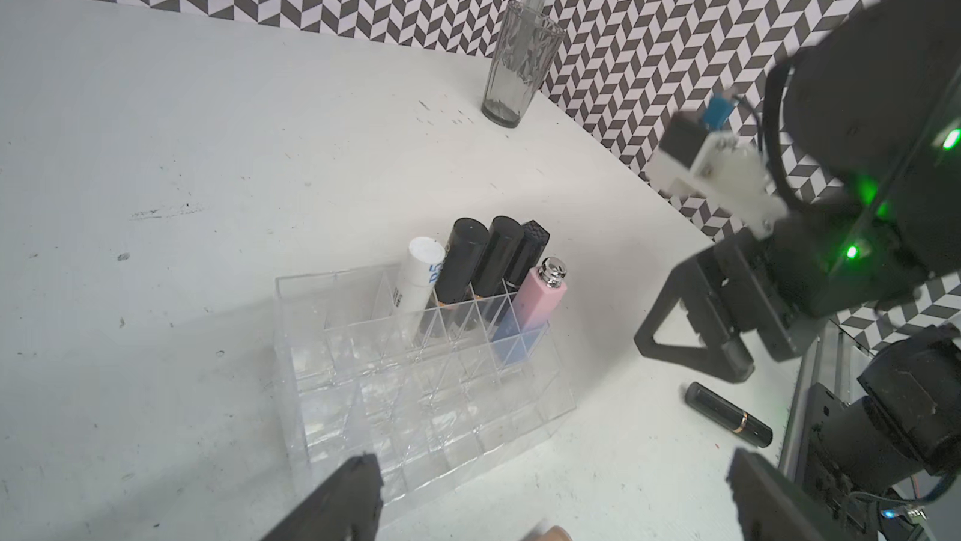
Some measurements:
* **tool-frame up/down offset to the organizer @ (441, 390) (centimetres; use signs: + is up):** -11.7
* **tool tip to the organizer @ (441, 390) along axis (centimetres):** 13.1
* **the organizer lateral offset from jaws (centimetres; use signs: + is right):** -6.4
